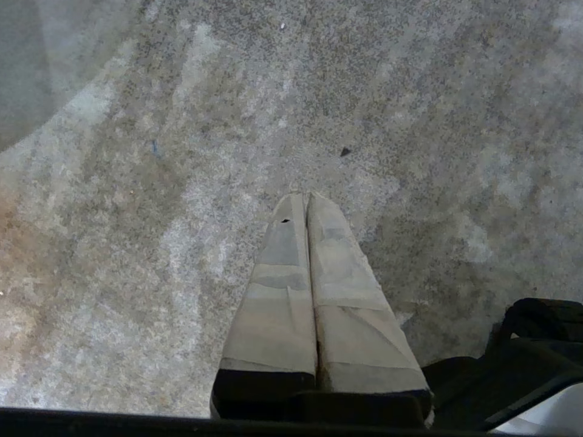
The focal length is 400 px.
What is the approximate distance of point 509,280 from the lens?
0.54 metres

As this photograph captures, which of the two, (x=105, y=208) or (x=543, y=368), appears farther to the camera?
(x=105, y=208)

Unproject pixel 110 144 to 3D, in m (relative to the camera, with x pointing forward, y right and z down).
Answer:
(0.502, -0.239, -0.098)

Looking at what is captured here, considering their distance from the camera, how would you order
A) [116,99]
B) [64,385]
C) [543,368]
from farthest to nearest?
1. [64,385]
2. [116,99]
3. [543,368]

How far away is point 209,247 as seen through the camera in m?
0.52

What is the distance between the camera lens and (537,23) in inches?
19.83

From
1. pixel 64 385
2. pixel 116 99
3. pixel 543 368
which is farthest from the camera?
pixel 64 385

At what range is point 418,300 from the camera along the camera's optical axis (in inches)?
21.35

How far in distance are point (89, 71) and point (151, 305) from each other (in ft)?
1.05

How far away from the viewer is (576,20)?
0.51 m

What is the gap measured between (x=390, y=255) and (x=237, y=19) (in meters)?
0.36

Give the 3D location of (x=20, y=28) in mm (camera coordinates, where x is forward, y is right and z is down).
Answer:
(482, -348, -245)

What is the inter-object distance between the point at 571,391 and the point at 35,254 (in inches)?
23.88

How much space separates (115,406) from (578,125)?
2.399 feet

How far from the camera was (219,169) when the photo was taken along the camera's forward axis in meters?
0.51

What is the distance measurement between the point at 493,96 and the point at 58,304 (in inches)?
25.37

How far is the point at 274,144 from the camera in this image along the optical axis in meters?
0.51

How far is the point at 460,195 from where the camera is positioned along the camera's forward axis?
0.53 meters

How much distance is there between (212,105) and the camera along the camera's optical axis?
0.50 meters

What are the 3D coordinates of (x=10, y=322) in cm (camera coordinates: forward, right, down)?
(52.8, -40.1, 14.8)

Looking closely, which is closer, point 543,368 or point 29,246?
point 543,368

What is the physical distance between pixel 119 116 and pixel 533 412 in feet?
1.74
